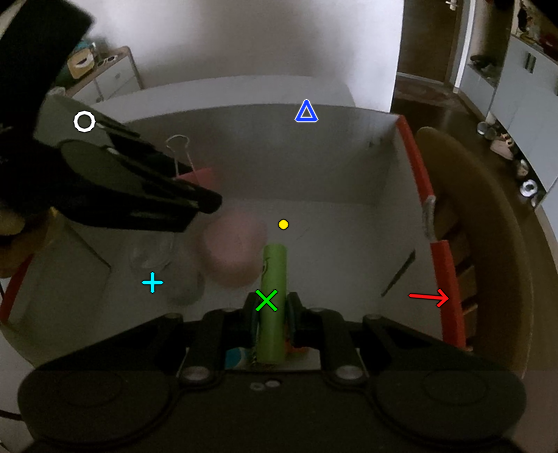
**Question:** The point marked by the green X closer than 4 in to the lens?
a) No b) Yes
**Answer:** a

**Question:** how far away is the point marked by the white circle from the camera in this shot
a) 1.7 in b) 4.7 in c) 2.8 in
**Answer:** b

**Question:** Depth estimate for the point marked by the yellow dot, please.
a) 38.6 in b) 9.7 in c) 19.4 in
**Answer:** b

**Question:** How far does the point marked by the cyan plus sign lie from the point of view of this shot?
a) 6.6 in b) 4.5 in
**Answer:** a

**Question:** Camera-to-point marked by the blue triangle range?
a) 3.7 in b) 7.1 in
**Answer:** b

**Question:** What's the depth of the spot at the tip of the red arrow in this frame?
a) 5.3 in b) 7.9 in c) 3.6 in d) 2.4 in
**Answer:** c

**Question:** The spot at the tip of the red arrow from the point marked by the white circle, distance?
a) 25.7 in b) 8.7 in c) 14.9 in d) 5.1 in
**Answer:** b

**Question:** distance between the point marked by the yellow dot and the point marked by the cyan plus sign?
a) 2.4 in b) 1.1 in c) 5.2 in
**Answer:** c

